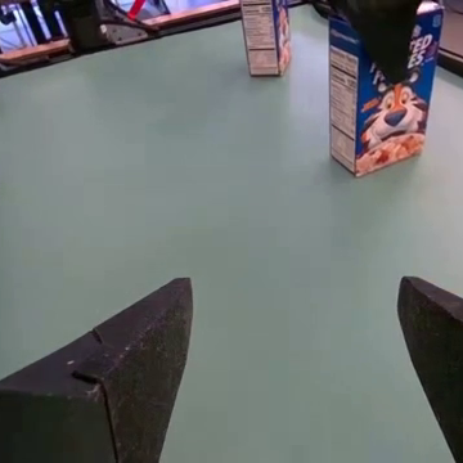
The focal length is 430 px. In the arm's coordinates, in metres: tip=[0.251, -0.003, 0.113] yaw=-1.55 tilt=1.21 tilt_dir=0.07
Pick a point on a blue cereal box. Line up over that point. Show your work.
Blue cereal box: pixel (378, 108)
Spot straight below the gripper: below the picture
Offset right in the picture ~ 0.070 m
Offset up in the picture ~ 0.248 m
Picture right, in the arm's axes = (cos(yaw), sin(yaw)) = (cos(-1.55), sin(-1.55)) = (0.021, -1.000)
Picture up, in the arm's axes = (-sin(yaw), cos(yaw)) = (1.000, 0.021)
Move = offset right * picture right + offset up * picture up = 0.070 * (0.021, -1.000) + 0.248 * (1.000, 0.021) = (0.249, -0.065) m
New position = tip + move = (0.251, -0.003) + (0.249, -0.065) = (0.500, -0.068) m
Distance to move = sqrt(0.249**2 + (-0.065)**2) = 0.257 m
Lined up to begin with (within 0.02 m)? 0.257 >= 0.02, so no
